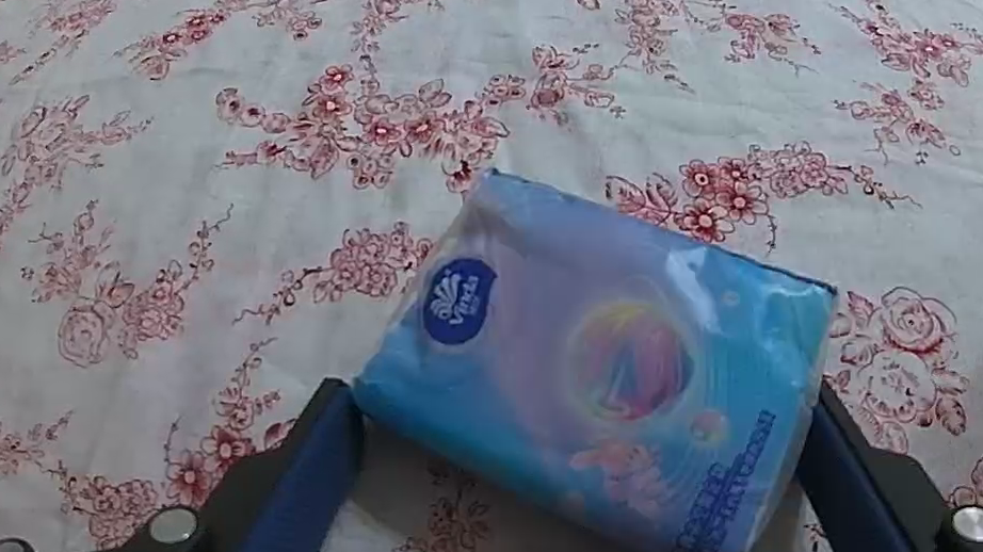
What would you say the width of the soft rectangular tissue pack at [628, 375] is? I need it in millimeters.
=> Close to 48 mm.
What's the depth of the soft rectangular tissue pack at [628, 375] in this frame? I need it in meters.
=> It's roughly 0.097 m from the lens.
